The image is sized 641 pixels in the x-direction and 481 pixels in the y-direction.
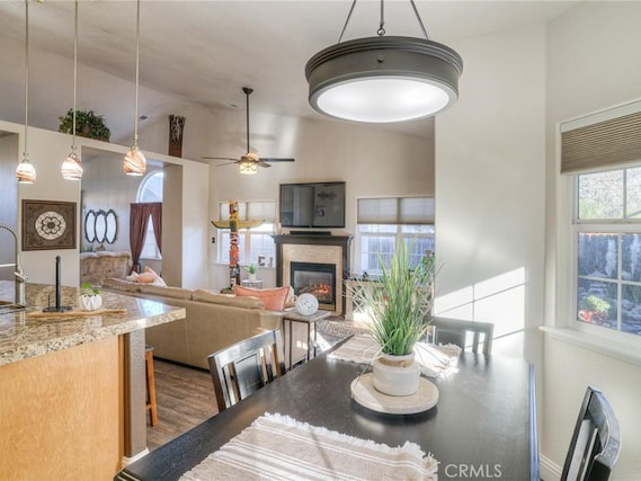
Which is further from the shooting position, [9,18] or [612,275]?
[9,18]

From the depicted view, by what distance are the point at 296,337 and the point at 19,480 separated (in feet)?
8.03

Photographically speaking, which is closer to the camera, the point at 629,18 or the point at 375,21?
the point at 629,18

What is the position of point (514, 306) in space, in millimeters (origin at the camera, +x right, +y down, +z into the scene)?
(1347, 461, 2532)

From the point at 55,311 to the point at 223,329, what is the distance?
1676mm

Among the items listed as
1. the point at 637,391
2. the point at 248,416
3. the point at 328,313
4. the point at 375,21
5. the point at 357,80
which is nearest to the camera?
the point at 357,80

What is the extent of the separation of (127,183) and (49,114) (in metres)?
2.61

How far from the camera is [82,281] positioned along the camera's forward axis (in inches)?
287

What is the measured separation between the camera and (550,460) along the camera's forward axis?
2.32 m

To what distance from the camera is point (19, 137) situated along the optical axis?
492cm

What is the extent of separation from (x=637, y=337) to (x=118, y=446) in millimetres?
2868

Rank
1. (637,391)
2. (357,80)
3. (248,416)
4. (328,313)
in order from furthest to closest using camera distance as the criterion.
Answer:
(328,313)
(637,391)
(248,416)
(357,80)

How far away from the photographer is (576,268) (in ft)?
7.52

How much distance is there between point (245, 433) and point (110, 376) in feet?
4.13

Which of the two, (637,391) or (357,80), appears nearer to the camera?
(357,80)

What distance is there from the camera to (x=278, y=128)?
7148 mm

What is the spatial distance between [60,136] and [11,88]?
163 cm

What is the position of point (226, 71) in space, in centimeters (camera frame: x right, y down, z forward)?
(-117, -212, 462)

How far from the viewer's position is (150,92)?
6987mm

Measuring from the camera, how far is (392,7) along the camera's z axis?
244cm

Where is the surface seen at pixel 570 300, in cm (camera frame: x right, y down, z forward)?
(159, 38, 231)

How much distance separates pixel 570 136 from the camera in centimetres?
222

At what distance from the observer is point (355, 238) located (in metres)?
6.45
